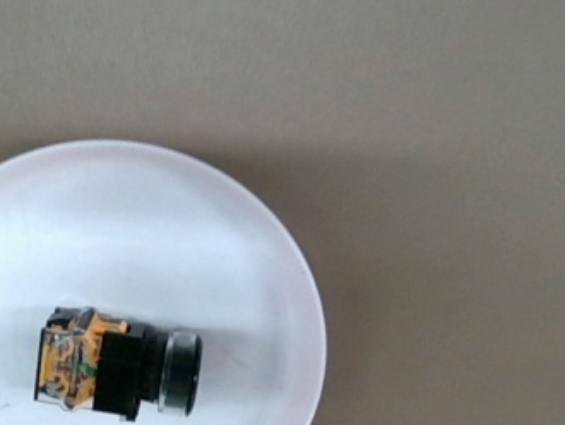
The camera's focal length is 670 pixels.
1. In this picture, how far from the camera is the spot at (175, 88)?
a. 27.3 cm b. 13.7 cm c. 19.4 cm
a
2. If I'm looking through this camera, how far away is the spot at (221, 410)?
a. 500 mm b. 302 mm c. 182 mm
b
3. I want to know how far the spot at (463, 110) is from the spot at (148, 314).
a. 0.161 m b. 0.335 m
a
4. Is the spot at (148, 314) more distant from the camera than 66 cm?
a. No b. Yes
a
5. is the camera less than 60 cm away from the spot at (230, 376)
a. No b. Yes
b
